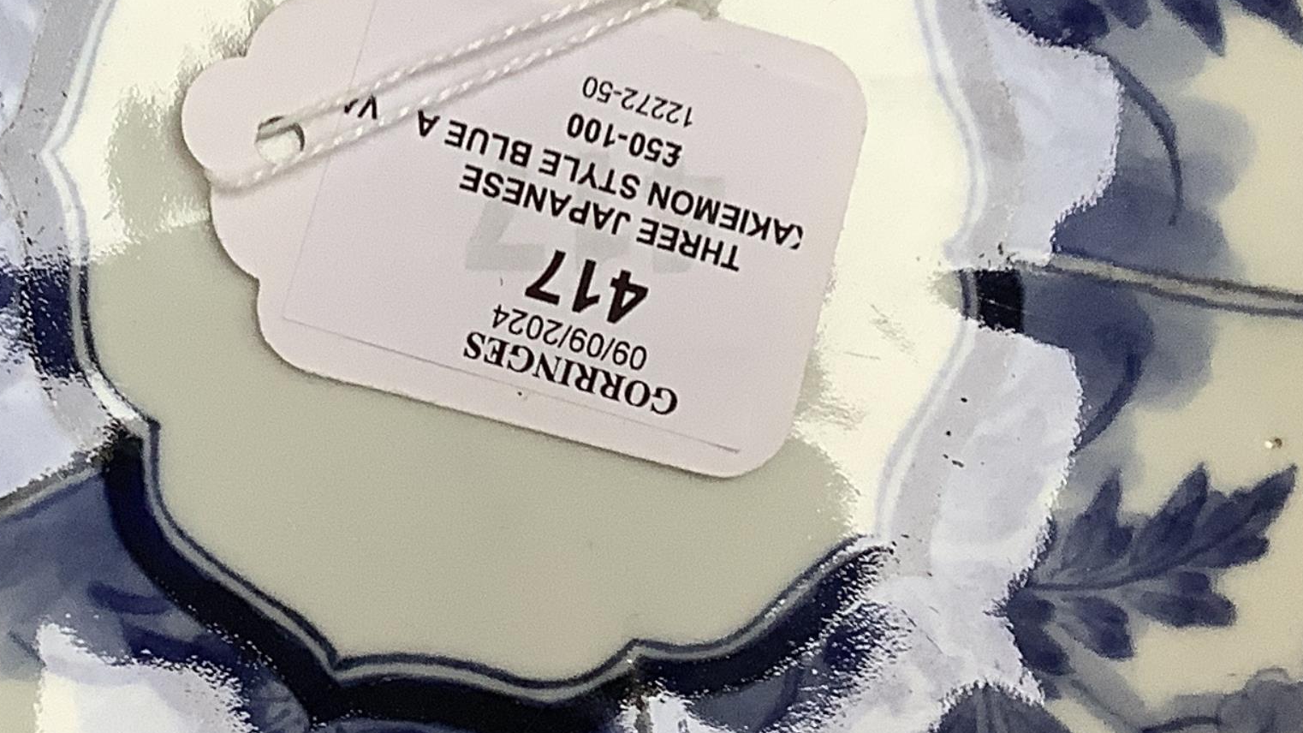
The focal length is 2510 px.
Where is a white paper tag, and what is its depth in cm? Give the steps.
Position in the image: (535, 203)
Edge pixels: (184, 104), (822, 287)
Size in pixels = √((822 - 184)² + (287 - 104)²) = 664 px
Real size ≈ 5.0 cm
Distance from the camera = focal length × real size / size in pixels = 2510 × 5.0 / 664 = 18.9 cm
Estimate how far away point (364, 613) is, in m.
0.186
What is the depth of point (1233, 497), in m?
0.183
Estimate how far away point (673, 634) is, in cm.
18.6
